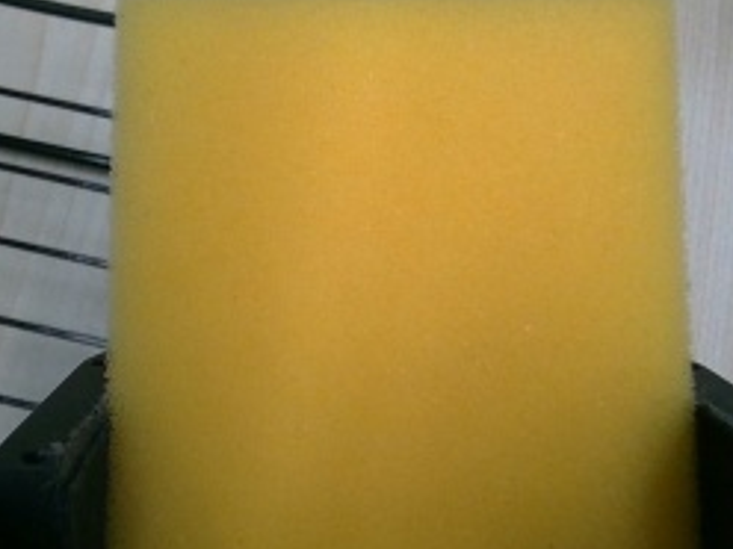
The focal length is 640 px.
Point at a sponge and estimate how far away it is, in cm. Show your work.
Position in the image: (403, 485)
Edges: (113, 342), (687, 342)
Size in pixels = 687 − 113 = 574 px
True size ≈ 6.9 cm
Depth = focal length × true size / size in pixels = 640 × 6.9 / 574 = 7.7 cm
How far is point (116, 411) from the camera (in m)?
0.08
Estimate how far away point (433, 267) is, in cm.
7.0
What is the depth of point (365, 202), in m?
0.07
